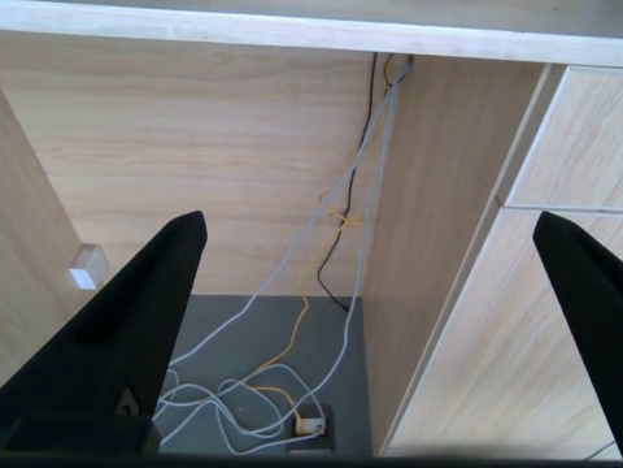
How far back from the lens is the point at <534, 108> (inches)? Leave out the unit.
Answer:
12.2
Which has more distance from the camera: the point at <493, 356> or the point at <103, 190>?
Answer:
point at <103, 190>
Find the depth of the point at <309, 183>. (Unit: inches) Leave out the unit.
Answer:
39.8
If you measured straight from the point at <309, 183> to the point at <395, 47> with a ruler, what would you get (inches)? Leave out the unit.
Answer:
29.7
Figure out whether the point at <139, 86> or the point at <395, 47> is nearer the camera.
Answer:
point at <395, 47>
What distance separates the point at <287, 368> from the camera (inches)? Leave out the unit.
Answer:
45.5
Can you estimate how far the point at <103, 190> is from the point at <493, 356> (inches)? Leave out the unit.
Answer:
36.1
